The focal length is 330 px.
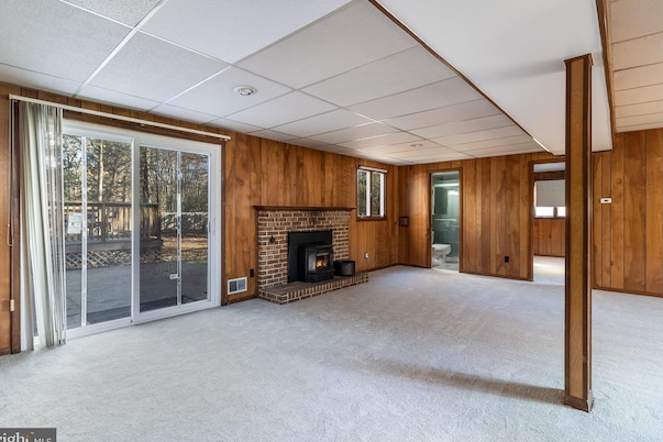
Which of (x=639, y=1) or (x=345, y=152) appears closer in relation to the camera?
(x=639, y=1)

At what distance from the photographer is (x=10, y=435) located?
187 centimetres

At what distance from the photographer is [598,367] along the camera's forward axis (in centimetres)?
265

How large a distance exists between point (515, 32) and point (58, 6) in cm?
256

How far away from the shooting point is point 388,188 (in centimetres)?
753

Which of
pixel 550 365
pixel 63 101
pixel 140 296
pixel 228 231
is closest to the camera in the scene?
pixel 550 365

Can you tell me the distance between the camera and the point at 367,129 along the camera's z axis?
434 centimetres

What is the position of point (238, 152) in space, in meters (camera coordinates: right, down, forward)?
(-1.32, -0.97, 4.61)

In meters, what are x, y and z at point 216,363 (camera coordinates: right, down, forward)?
(-0.95, 1.18, 2.72)

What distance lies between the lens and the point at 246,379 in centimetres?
245

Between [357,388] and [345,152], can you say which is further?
[345,152]

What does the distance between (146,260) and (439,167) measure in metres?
5.81

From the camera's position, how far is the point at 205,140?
426cm

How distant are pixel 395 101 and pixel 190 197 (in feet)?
9.06

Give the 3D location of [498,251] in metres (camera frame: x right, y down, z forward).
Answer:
(3.24, 0.58, 6.35)

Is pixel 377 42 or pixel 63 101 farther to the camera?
pixel 63 101

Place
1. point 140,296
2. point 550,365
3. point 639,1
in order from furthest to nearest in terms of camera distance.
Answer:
point 140,296, point 550,365, point 639,1

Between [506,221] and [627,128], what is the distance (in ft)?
7.38

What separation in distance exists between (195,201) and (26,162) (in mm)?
1643

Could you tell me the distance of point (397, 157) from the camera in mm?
6631

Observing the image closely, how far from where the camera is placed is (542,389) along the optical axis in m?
2.32

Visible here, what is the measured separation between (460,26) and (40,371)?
12.7ft

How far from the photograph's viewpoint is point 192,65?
2501 mm
